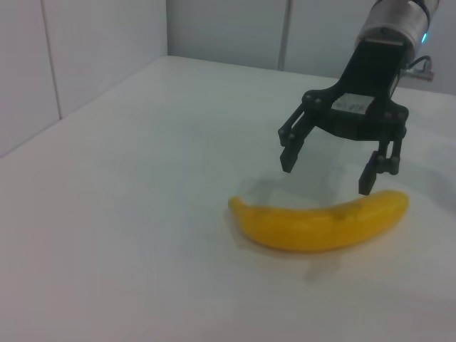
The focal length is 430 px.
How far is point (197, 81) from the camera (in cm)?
75.7
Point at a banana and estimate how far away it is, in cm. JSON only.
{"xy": [320, 226], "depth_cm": 39.5}
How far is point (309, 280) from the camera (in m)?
0.372
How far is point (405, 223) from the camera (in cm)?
44.9
